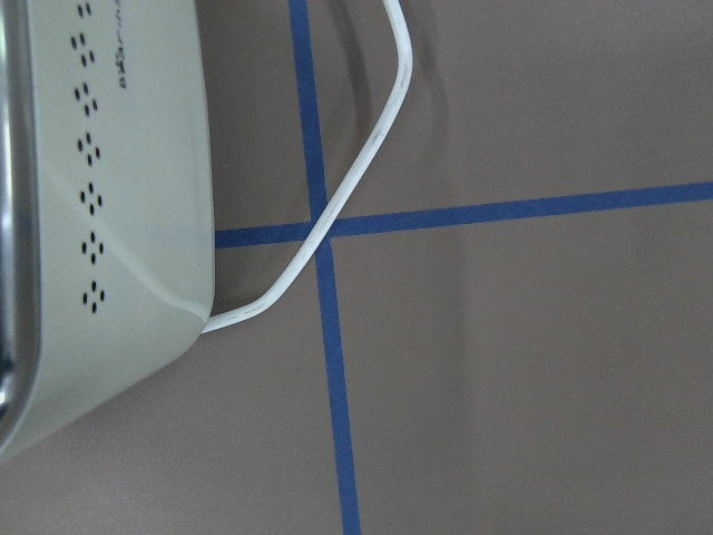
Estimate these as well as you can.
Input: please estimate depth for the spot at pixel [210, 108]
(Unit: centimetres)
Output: Approximately 28.9 centimetres.
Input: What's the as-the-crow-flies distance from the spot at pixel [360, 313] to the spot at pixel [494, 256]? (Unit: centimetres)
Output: Close to 8.2 centimetres.
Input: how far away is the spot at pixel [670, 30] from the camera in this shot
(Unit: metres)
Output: I'd say 0.288 metres.
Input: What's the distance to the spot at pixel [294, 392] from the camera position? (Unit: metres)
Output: The camera is 0.295 metres from the spot at pixel [294, 392].
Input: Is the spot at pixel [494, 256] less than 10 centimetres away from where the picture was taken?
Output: no
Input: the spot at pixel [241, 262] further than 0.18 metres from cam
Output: yes
